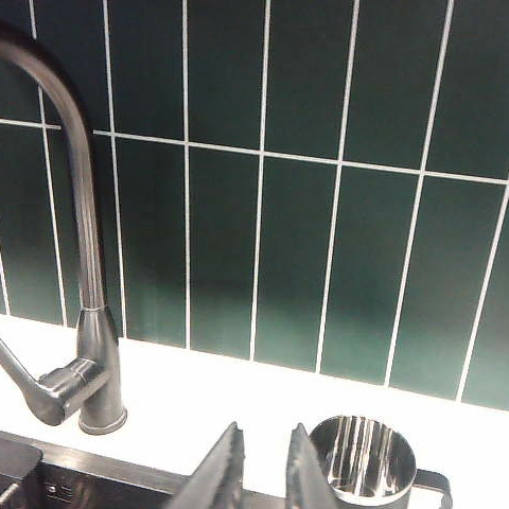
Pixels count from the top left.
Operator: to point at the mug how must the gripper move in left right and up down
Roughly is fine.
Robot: right: 47 mm, down: 269 mm
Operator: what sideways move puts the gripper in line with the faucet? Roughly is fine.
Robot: left: 213 mm
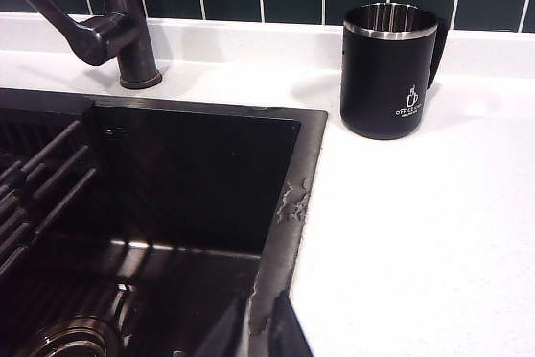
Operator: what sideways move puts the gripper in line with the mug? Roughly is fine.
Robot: right: 77 mm
